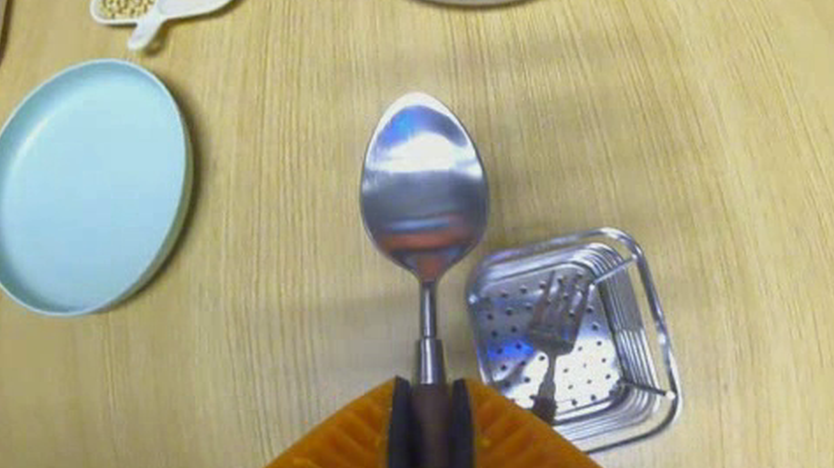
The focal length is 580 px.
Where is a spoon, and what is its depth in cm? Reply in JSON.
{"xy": [416, 222], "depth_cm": 15.9}
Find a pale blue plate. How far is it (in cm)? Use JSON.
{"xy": [88, 169], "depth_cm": 38.6}
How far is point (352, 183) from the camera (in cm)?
36.4
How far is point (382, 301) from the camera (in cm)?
33.1
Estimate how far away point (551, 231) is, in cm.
33.4
